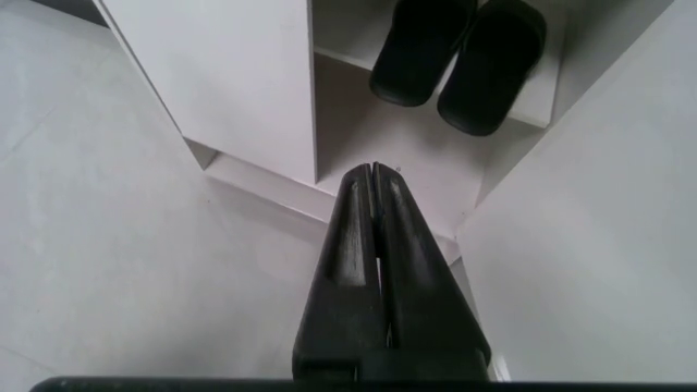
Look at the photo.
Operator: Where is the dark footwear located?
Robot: On the cabinet shelf
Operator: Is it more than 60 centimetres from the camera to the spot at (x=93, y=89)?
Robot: Yes.
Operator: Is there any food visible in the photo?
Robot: No, there is no food visible in the photo.
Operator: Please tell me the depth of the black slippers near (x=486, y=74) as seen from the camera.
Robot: About 40.8 centimetres.
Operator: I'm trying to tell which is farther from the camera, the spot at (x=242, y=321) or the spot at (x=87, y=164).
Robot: The spot at (x=87, y=164).
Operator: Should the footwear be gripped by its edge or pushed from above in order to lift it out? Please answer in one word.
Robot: Gripped
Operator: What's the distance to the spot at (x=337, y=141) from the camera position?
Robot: About 67.9 centimetres.
